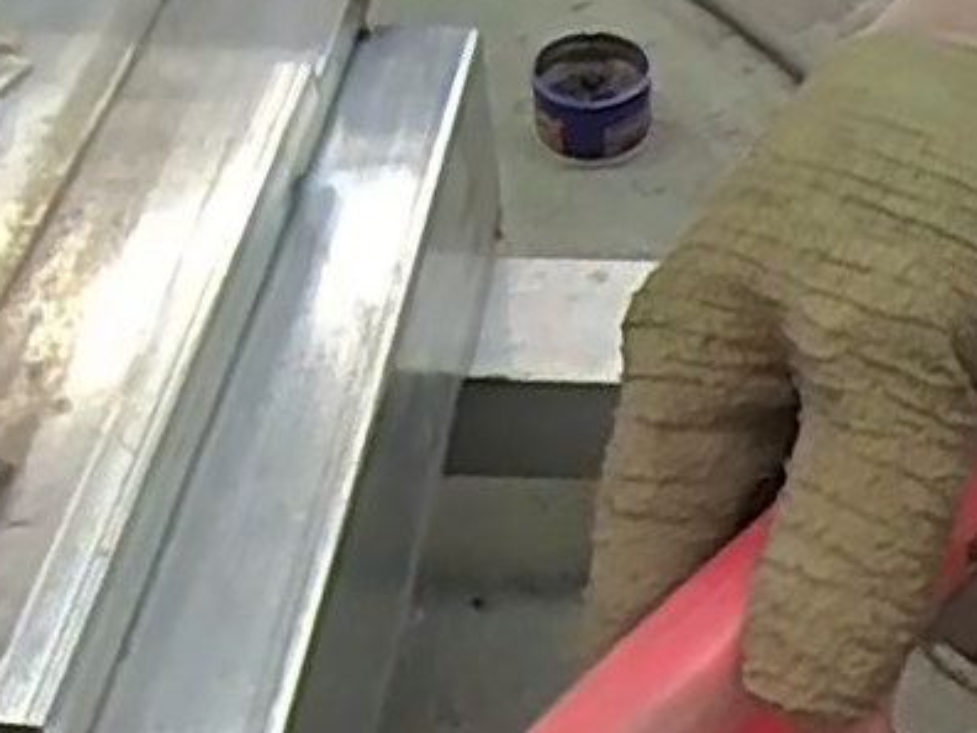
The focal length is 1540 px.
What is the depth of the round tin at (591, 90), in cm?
104.4
